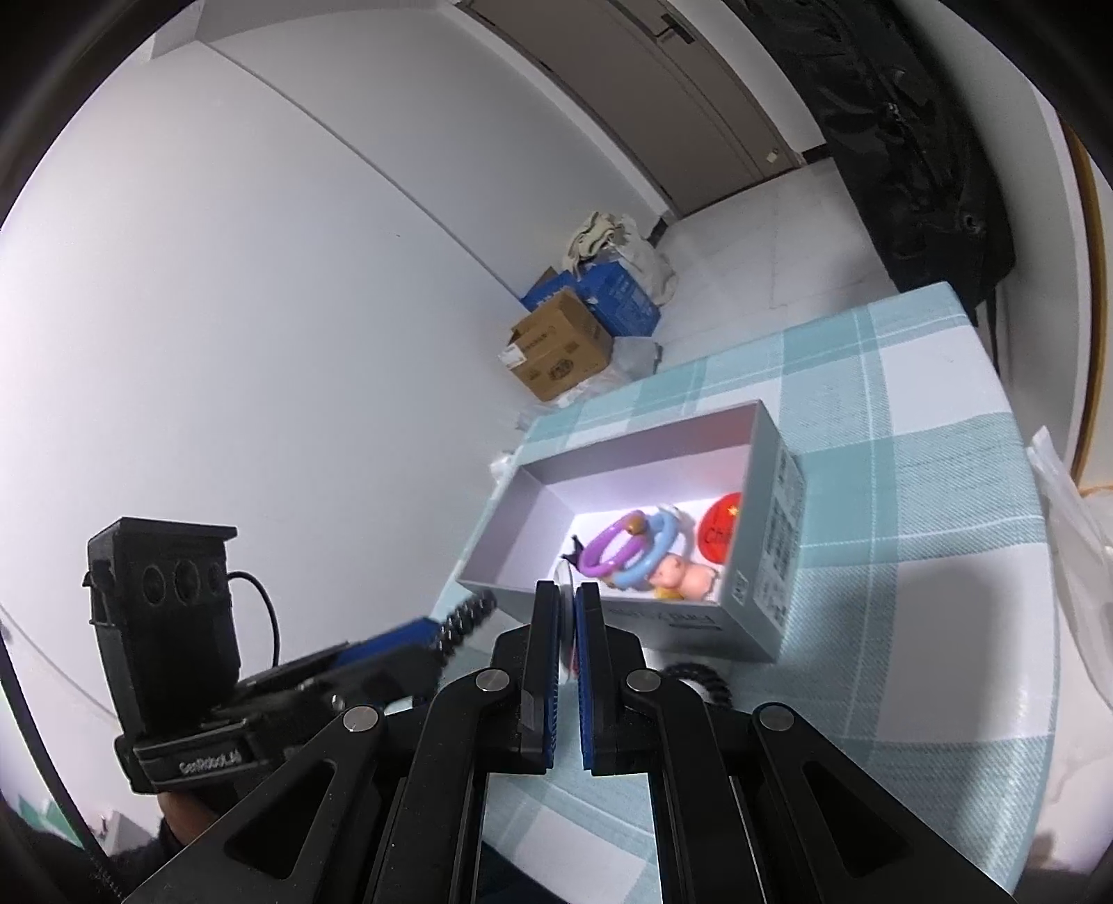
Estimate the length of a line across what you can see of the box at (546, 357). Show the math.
Actual size ≈ 28.7 cm
Opposite edges: (520, 380), (594, 318)
Size in the image = √((594 - 520)² + (380 - 318)²) = 97 px
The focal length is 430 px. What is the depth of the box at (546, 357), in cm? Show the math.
Depth = focal length × actual size / size in the image = 430 × 28.7 / 97 = 127.2 cm
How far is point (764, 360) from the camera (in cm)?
28.7
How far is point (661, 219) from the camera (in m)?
2.192
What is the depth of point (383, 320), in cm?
107.5
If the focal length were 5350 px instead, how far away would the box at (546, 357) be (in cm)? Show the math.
Depth = focal length × actual size / size in the image = 5350 × 28.7 / 97 = 1582.9 cm
